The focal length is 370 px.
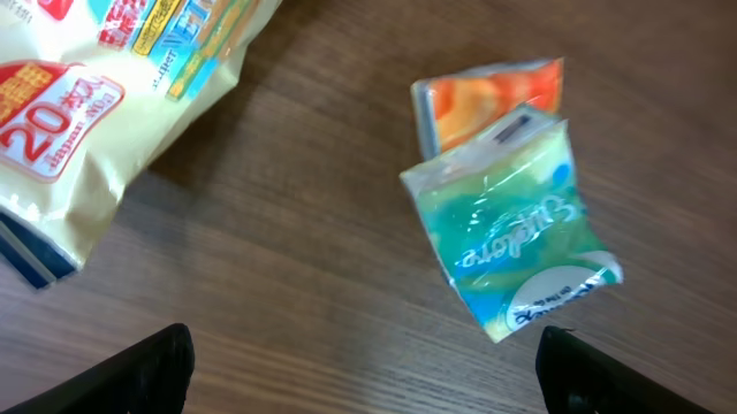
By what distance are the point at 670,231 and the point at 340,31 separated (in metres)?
0.194

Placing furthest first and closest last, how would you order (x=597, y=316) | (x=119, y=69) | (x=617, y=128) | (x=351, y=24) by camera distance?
(x=597, y=316) → (x=617, y=128) → (x=351, y=24) → (x=119, y=69)

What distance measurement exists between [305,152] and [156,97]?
59mm

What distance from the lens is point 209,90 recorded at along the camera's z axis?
0.135 metres

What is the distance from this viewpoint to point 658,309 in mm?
203

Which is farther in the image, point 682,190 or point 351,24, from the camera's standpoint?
point 682,190

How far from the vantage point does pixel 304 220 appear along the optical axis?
16.8 cm

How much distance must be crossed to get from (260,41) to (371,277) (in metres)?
0.114

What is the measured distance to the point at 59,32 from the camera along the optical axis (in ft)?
0.385

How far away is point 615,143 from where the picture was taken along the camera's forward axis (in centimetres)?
17.8

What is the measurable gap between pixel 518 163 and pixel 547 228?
2.5 cm

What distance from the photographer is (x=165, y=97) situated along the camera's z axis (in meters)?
0.129

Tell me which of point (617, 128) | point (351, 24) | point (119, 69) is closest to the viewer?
point (119, 69)

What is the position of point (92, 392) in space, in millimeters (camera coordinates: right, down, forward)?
(-46, 31, 62)

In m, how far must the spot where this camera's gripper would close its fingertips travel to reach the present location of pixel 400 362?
0.108

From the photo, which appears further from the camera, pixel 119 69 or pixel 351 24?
pixel 351 24

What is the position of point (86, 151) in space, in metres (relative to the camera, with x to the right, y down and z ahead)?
(-0.091, -0.018, 0.121)

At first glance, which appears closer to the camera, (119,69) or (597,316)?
(119,69)

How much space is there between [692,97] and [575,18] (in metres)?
0.073

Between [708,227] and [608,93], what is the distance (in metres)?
0.096

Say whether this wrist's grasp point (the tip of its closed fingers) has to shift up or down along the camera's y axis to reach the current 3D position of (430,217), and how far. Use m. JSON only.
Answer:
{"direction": "up", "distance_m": 0.031}

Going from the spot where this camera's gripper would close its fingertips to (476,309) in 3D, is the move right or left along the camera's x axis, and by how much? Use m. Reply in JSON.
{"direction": "right", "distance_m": 0.039}

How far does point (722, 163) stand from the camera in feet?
0.615

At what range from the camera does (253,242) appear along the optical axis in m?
0.167

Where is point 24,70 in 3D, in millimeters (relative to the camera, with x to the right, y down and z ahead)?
(-108, -43, 117)

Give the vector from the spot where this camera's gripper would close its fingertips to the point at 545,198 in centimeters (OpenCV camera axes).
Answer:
(6.1, -3.7, 3.1)

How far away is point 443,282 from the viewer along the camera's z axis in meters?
0.184
